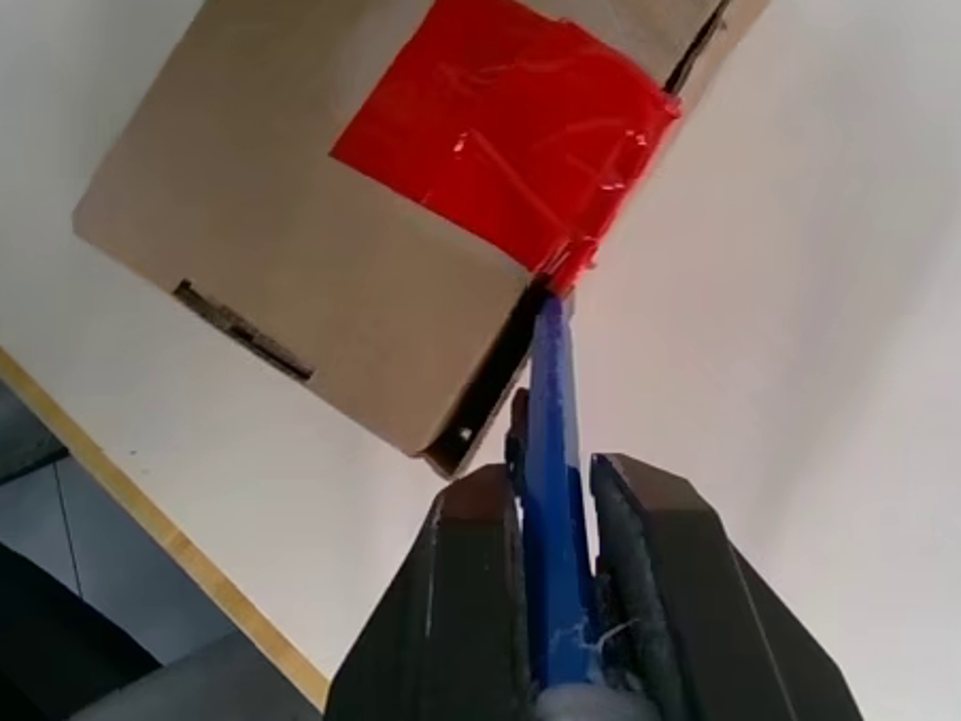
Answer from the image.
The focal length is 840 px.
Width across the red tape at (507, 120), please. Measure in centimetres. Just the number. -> 5.0
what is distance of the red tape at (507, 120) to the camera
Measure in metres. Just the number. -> 0.154
